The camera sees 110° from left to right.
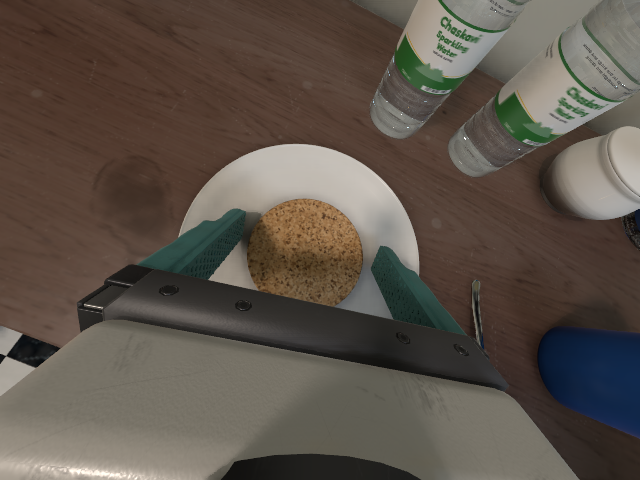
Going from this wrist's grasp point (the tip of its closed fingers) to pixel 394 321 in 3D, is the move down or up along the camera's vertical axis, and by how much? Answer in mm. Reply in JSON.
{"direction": "down", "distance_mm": 27}

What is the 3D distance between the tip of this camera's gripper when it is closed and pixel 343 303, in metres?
0.060

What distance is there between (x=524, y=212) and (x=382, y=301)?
0.211 meters

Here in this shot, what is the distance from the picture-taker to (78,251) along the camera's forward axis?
174 mm

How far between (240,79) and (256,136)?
68mm

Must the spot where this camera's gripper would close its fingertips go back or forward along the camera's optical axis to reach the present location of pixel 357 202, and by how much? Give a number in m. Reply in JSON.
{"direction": "forward", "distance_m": 0.030}

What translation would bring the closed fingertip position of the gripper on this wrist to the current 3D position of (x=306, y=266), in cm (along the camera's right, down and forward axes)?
(-0.5, 2.1, 0.4)

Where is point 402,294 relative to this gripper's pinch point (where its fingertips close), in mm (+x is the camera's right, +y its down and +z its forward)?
(56, 31, -50)

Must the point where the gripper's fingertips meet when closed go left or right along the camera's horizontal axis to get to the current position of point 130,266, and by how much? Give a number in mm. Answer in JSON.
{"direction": "left", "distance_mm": 61}

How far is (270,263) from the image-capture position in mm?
185

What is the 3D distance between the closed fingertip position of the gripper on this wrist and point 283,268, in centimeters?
3.2

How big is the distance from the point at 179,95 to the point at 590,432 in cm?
50.8

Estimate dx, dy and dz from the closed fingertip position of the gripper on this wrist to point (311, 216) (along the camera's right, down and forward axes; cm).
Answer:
(-0.1, -2.2, 1.5)

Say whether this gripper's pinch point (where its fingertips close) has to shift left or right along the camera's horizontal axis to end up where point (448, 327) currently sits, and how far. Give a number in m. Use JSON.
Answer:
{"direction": "right", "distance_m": 0.065}

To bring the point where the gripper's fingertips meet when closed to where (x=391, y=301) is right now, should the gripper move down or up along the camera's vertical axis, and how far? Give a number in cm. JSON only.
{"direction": "down", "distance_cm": 3.8}

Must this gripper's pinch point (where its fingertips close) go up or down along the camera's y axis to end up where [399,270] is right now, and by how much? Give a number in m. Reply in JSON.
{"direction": "down", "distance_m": 0.019}

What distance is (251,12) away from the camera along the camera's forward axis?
0.255 m

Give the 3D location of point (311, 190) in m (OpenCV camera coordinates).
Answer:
(-0.008, -0.046, 0.211)

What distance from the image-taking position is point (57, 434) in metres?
0.032

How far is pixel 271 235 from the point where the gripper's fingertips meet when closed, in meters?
0.035
